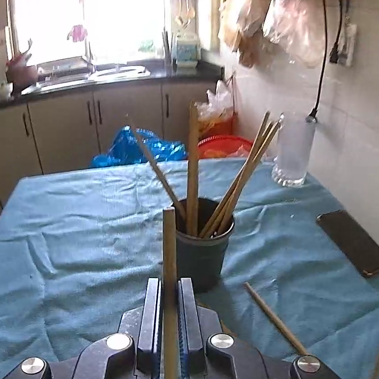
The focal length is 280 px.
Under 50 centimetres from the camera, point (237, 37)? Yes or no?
No
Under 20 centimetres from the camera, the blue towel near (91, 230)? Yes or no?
No
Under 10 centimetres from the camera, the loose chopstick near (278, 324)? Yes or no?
No
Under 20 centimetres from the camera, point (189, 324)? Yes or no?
Yes
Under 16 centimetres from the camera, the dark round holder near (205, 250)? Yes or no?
No
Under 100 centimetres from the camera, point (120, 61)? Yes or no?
No
